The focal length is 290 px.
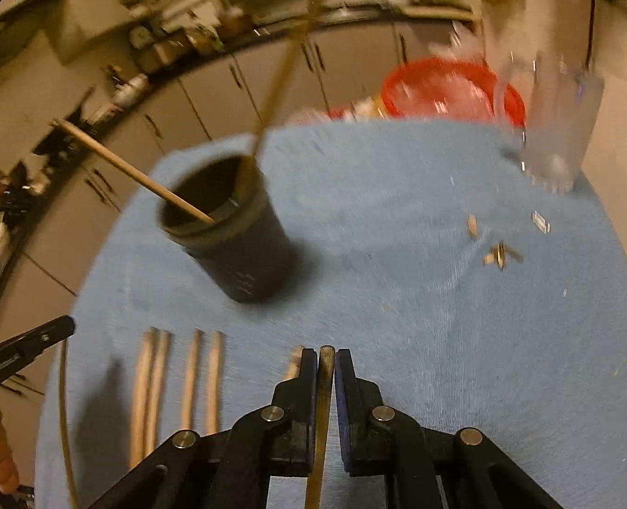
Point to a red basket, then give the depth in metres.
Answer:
(448,88), 0.483 metres

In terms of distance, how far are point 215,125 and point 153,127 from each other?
424 millimetres

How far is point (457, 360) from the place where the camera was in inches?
6.76

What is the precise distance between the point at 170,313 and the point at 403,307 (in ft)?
0.723

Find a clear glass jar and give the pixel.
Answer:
(559, 116)

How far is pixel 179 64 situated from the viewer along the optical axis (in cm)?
115.7

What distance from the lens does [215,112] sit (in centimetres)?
139.0

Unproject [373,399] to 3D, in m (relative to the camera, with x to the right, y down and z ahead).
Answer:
(0.019, 0.045, 0.079)

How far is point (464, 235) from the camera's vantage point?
0.231 meters

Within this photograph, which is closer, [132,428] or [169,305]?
[132,428]

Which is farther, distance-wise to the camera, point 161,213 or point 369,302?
point 369,302

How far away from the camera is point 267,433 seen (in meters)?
0.063

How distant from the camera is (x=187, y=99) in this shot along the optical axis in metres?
1.314

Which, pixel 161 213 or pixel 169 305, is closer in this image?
pixel 161 213

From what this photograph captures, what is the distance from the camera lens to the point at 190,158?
45.2 cm

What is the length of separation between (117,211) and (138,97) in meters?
0.553

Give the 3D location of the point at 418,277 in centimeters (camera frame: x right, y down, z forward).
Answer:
(8.5, 1.8, 21.8)

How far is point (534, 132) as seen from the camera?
0.728 ft

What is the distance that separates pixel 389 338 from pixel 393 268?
6.0 cm
